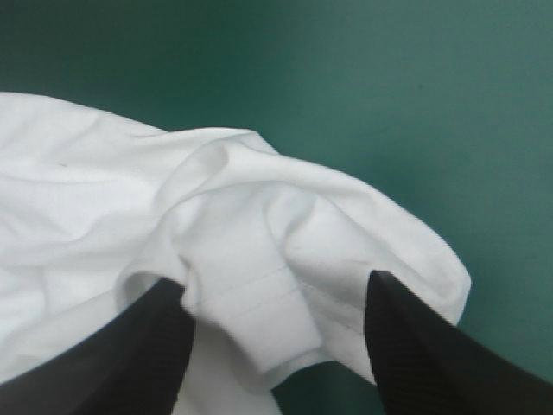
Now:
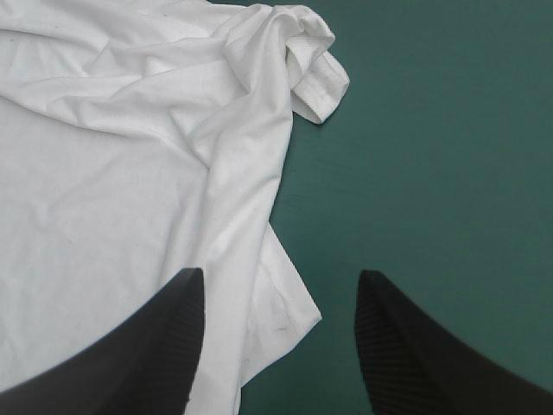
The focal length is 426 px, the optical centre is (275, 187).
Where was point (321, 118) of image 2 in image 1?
hidden
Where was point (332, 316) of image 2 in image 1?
out of view
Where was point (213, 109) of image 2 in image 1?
hidden
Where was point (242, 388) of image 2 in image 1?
out of view
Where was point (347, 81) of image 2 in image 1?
[467, 282]
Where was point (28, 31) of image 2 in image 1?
out of view
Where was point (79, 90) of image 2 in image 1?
out of view
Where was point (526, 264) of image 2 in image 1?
out of view
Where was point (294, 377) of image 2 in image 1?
out of view
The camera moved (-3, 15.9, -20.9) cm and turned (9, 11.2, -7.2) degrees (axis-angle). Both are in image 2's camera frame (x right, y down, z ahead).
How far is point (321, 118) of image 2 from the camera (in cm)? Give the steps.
Same point in image 1: hidden, so can't triangulate
Estimated depth ≈ 36.3 cm
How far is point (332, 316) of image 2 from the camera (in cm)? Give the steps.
Same point in image 1: out of view, so can't triangulate
Estimated depth ≈ 33.6 cm
